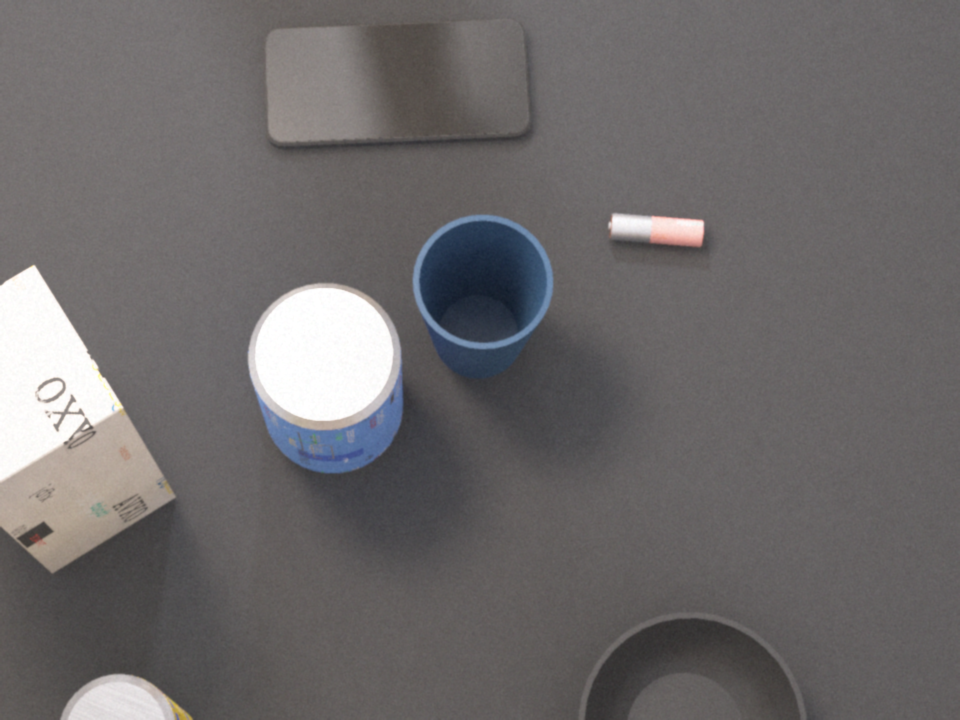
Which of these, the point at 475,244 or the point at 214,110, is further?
the point at 214,110

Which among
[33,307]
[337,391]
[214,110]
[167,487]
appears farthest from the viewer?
[214,110]

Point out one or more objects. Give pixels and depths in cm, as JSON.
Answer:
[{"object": "battery", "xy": [656, 230], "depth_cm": 112.8}, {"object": "can", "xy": [328, 377], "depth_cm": 100.3}]

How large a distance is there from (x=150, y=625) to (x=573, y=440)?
0.796ft

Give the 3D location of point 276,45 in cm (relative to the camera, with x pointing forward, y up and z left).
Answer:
(115.6, 17.5, 11.3)

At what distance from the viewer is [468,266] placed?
42.84 inches

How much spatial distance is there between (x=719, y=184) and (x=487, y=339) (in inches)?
6.21

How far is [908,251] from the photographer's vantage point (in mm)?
1144

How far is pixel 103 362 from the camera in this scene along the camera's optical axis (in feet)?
3.660

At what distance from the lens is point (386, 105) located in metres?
1.149

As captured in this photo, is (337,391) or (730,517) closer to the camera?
(337,391)

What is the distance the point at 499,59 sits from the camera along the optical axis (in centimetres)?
115.8

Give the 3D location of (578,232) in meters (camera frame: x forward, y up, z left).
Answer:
(1.142, 0.070, -0.054)

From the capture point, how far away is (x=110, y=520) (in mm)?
1060

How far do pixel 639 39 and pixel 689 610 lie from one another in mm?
323

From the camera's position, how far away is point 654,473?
3.635ft

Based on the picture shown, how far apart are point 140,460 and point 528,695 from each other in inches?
9.46

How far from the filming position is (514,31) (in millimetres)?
1162
